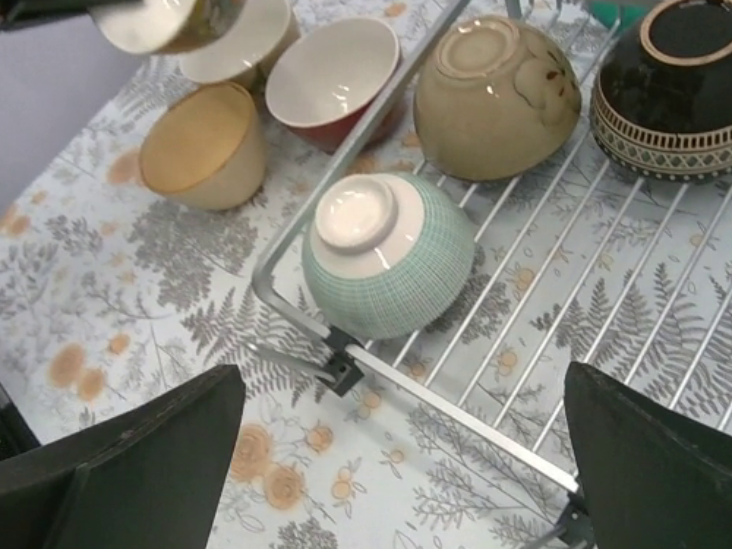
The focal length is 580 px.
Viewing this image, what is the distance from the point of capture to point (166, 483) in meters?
0.10

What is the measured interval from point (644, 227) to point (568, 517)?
0.20 m

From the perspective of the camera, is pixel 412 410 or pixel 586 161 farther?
pixel 586 161

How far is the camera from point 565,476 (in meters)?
0.25

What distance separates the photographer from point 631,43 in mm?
311

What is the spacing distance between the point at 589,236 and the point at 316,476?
0.784ft

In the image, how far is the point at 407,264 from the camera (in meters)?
0.32

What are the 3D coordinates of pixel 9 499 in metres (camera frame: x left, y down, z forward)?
(0.040, 0.026, 0.066)

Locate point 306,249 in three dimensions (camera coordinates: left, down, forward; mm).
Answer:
(35, -15, 352)

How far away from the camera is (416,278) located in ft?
1.05

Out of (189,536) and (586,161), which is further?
(586,161)

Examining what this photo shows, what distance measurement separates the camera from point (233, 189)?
0.49m

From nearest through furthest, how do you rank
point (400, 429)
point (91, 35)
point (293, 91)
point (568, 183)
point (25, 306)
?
point (400, 429) < point (568, 183) < point (293, 91) < point (25, 306) < point (91, 35)

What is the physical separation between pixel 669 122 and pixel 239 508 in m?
0.35

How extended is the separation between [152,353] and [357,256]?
0.24 m

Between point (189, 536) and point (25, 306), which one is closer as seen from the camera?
point (189, 536)

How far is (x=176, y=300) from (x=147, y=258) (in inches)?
2.66

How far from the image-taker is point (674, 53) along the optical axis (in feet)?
0.95

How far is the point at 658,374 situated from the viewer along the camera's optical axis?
31.6 centimetres

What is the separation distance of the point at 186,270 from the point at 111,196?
159 mm

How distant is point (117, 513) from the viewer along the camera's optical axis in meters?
0.09

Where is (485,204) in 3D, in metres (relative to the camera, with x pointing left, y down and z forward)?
(-0.088, -0.051, 0.420)

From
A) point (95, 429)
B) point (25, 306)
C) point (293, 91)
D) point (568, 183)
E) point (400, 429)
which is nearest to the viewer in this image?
point (95, 429)
